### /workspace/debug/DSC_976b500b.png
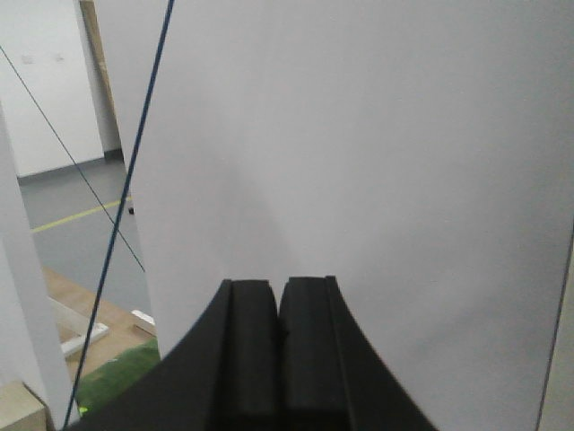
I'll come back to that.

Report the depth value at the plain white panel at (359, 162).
Somewhere near 18.4 inches.
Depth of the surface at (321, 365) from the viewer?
That's 3.2 inches.
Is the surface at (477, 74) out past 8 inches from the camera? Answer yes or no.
Yes
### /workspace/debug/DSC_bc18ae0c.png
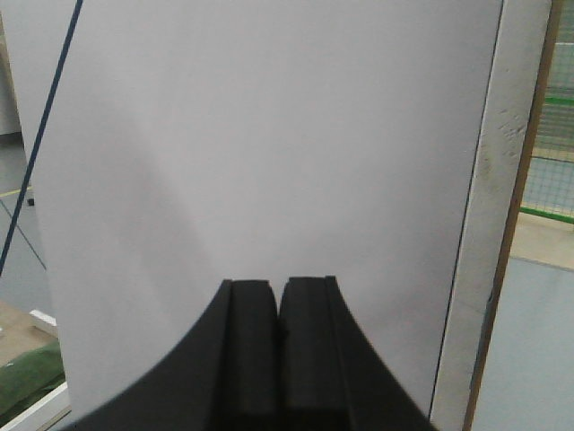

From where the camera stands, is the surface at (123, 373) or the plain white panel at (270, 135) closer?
The plain white panel at (270, 135) is nearer the lens.
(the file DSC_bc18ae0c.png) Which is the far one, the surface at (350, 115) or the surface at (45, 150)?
The surface at (45, 150), I'd say.
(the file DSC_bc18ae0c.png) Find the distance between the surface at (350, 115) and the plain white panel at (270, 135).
roughly 3.5 inches
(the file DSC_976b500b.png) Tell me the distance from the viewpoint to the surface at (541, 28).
The depth is 13.4 inches.
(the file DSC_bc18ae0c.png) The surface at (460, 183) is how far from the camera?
15.6 inches, roughly.
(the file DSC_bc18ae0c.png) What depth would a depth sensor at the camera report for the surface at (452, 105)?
15.1 inches or so.
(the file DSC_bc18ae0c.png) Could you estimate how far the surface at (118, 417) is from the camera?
Roughly 2.6 inches from the viewpoint.
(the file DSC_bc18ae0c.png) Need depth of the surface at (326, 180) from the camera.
I'd say 17.9 inches.
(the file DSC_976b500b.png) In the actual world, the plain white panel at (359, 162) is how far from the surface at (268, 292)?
About 14.8 inches.
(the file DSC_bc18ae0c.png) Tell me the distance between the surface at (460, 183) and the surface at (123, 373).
That's roughly 23.9 inches.
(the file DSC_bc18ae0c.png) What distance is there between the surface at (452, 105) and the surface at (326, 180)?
5.4 inches or so.
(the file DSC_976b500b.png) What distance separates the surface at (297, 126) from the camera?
Somewhere near 19.8 inches.
